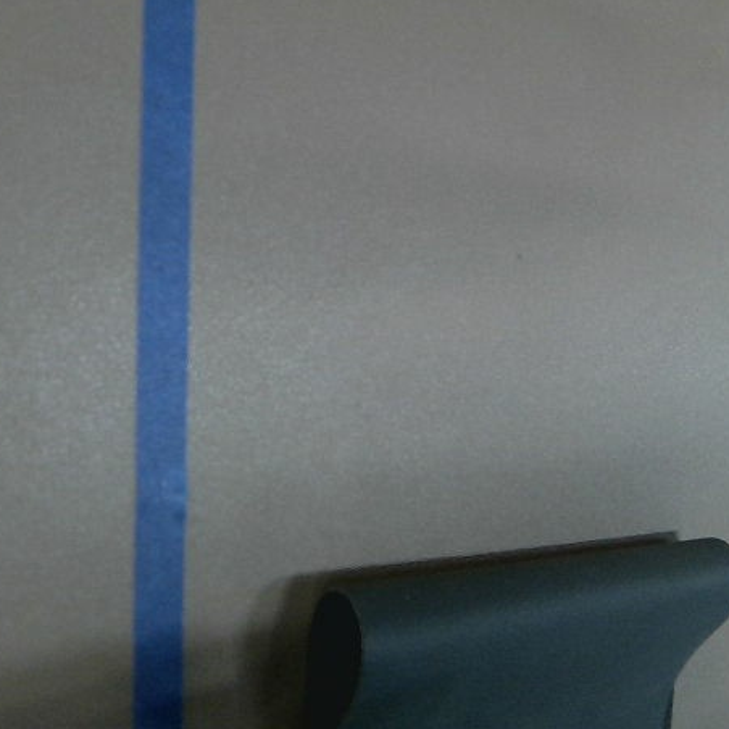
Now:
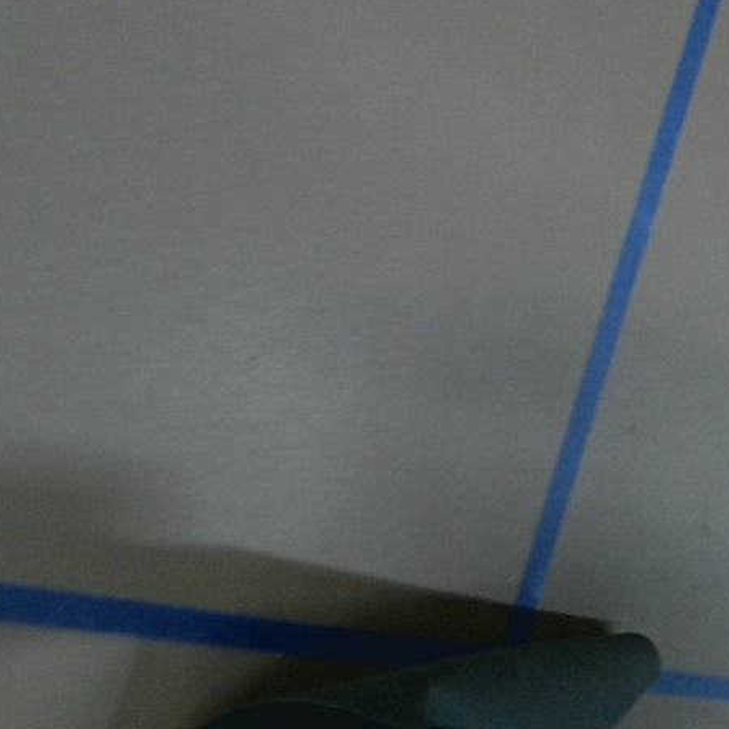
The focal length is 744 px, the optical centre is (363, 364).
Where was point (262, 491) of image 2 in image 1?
out of view
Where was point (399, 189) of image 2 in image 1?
out of view
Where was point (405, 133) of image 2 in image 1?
out of view
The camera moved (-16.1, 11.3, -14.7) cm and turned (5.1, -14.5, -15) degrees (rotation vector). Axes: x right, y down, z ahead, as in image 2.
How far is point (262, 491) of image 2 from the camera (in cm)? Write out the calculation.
Match in image 1: out of view, so can't triangulate
Estimated depth: about 22.5 cm
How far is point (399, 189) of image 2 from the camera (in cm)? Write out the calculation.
Match in image 1: out of view, so can't triangulate
Estimated depth: about 22.9 cm
